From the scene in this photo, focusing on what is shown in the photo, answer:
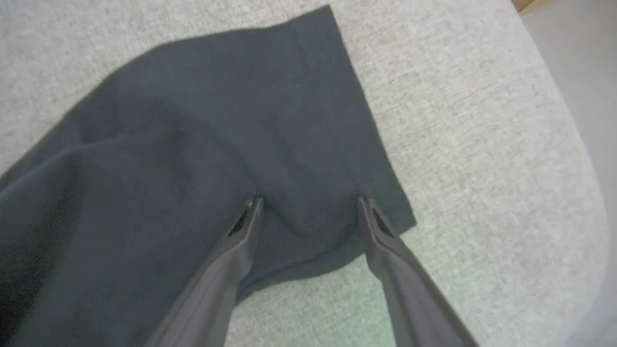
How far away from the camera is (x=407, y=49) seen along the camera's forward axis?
0.406 feet

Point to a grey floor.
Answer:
(588,69)

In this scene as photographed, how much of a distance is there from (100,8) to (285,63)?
86mm

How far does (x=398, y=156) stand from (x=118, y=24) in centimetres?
14.3

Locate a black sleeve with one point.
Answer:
[242,127]

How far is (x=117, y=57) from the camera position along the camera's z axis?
105 millimetres

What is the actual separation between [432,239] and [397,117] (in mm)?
62

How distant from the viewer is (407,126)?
121 millimetres

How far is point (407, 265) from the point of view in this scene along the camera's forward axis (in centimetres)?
7.1

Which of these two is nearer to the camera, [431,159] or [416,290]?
[416,290]

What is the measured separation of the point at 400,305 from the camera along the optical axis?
6.4 cm

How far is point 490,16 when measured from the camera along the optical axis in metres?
0.13

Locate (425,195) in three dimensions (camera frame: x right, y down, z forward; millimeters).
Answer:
(57, 11, 118)

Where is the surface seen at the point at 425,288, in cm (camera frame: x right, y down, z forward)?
(3.1, 3.1, 6.4)

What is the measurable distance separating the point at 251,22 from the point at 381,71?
0.07 metres

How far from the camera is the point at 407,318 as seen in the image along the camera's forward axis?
0.06 meters

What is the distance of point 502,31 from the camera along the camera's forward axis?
13.0 cm

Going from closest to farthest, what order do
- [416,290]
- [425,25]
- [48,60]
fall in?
[416,290] < [48,60] < [425,25]

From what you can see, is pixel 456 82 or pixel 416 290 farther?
pixel 456 82
